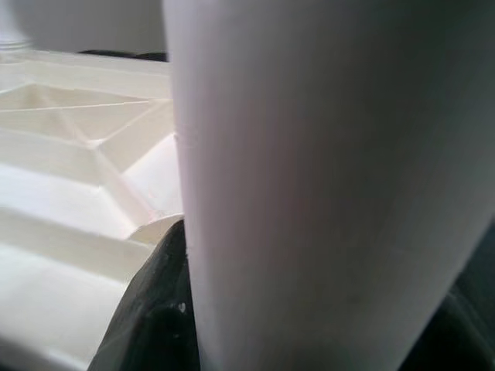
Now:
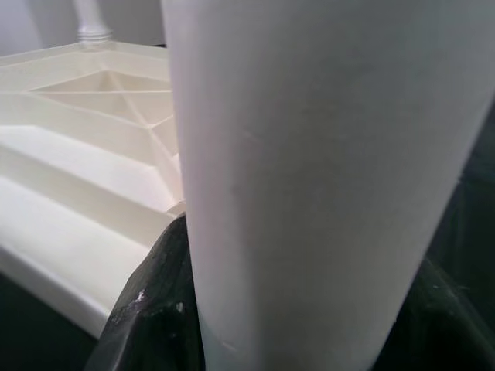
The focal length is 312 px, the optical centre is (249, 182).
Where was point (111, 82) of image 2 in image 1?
[39, 97]
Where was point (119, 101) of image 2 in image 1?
[53, 119]
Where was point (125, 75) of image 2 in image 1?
[56, 89]
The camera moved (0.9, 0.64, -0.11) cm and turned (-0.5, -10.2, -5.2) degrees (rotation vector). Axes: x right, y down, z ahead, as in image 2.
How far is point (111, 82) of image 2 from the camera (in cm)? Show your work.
Match in image 1: (39, 97)
Lens distortion: small
Corrected for the turn = (39, 97) rotated by (0.5, 10.2, 5.2) degrees = (119, 87)
Shift in x = 119 − 111 = 8 px, too small to triangulate
Depth by eye ≈ 34.6 cm
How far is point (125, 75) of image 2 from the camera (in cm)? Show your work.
Match in image 1: (56, 89)
Lens distortion: small
Corrected for the turn = (56, 89) rotated by (0.5, 10.2, 5.2) degrees = (134, 81)
Shift in x = 134 − 125 = 9 px, too small to triangulate
Depth by eye ≈ 35.9 cm
